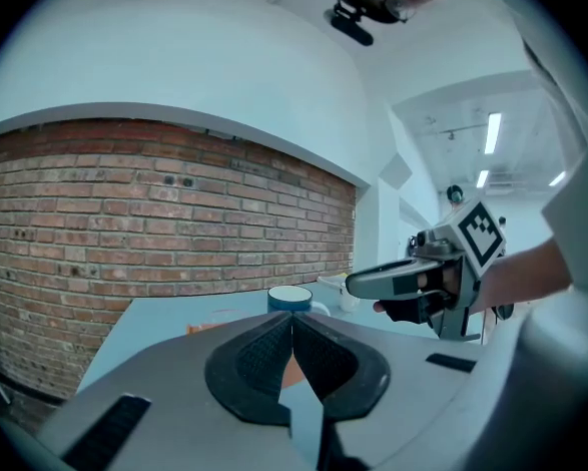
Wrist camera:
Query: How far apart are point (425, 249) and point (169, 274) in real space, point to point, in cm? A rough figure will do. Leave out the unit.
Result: 69
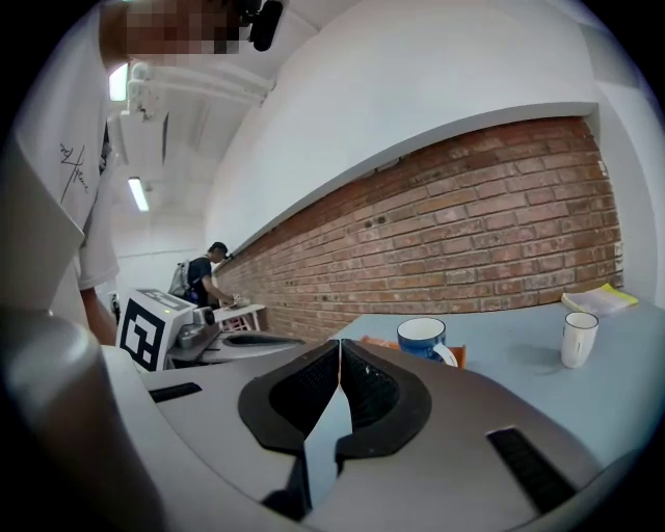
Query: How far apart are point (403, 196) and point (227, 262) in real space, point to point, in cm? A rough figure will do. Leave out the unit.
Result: 291
